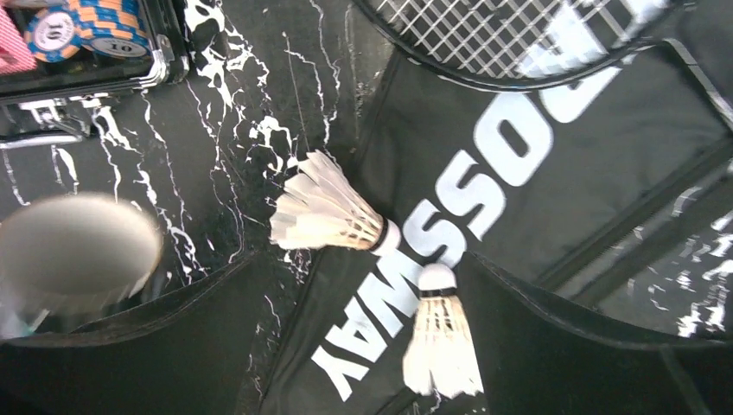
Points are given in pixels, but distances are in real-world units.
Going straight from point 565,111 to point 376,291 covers 181 mm.
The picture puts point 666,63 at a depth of 204 mm.
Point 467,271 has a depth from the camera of 142 mm.
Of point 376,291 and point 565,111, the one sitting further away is point 376,291.
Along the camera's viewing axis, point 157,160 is 288 mm out.
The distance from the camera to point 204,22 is 239 mm.
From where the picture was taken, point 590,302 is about 271 mm away.
